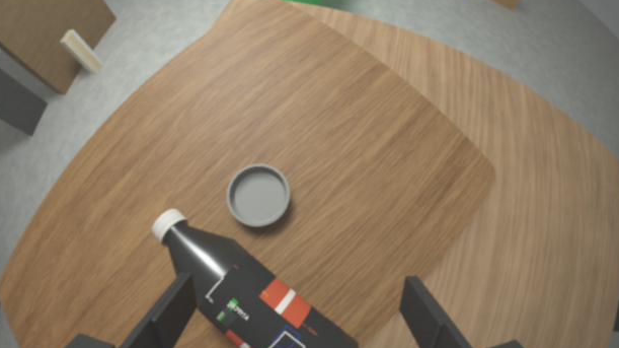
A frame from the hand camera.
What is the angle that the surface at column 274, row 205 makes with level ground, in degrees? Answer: 1°
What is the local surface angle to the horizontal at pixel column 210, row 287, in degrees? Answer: 3°
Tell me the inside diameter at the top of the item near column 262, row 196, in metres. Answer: 0.051 meters
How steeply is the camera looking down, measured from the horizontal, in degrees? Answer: 73°
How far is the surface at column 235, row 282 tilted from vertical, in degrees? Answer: 65°
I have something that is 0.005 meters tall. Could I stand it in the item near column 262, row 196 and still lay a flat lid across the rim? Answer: yes
